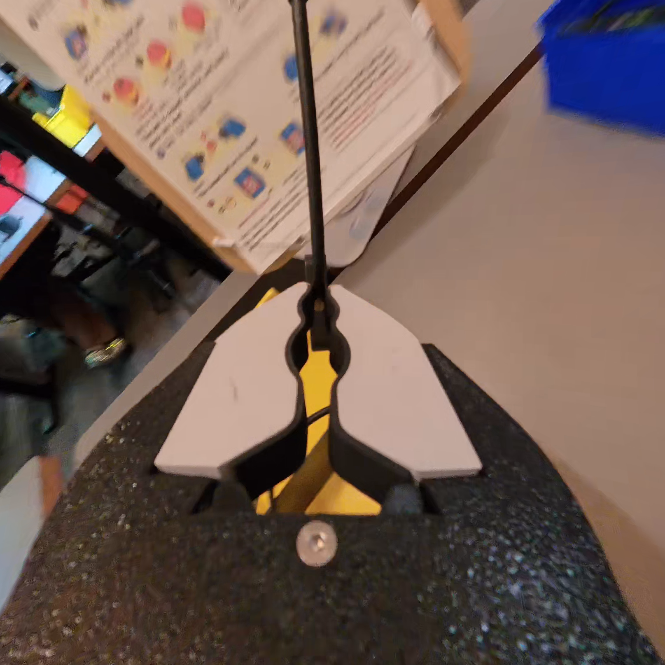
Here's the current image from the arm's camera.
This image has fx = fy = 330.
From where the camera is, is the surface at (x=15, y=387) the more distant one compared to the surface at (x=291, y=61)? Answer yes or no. yes
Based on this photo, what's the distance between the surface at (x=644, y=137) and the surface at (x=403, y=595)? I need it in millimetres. 489 mm
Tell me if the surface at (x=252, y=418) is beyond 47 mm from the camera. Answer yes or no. yes
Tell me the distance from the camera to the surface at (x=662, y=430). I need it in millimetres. 268 mm
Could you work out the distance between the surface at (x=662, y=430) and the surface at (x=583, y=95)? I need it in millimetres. 336 mm
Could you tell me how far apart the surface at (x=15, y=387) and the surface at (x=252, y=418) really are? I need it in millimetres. 2491 mm
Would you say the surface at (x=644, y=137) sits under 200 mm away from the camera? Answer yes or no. no
